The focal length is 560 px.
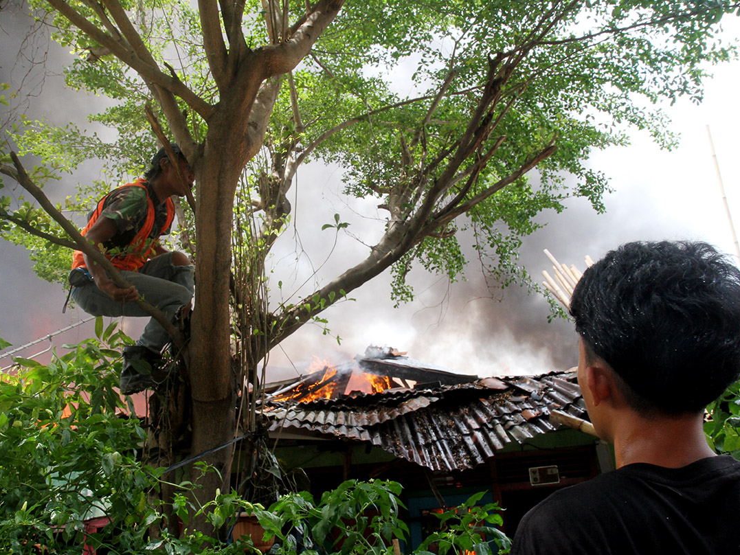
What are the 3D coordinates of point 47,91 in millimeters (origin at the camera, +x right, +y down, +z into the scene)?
(-7561, -4368, 13092)

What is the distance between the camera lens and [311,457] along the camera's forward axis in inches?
249

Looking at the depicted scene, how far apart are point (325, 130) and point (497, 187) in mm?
3593

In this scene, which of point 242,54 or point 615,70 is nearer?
point 242,54

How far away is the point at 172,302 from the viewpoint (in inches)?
147

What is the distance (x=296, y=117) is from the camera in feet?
17.2

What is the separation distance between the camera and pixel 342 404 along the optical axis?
19.3 feet

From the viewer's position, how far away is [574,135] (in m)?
7.55

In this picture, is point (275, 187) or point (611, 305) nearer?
point (611, 305)

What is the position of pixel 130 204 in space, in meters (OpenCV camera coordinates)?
(-1.48, -0.45, 3.45)

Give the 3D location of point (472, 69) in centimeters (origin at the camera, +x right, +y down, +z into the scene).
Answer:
(117, -237, 636)

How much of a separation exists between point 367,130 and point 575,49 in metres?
2.83

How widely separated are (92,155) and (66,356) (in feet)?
26.0

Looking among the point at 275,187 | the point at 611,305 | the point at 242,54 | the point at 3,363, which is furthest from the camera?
the point at 3,363

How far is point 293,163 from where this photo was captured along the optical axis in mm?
6928

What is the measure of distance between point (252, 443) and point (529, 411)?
9.04 feet

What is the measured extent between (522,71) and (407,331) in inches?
494

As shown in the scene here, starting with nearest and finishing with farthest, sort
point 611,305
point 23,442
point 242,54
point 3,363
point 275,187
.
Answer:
point 611,305 < point 23,442 < point 242,54 < point 275,187 < point 3,363

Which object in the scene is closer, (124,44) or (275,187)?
(124,44)

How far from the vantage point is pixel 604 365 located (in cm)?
113

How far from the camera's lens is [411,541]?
20.4 ft

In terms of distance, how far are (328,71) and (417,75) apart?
1.90 metres

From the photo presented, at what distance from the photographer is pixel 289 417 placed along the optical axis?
17.0 ft
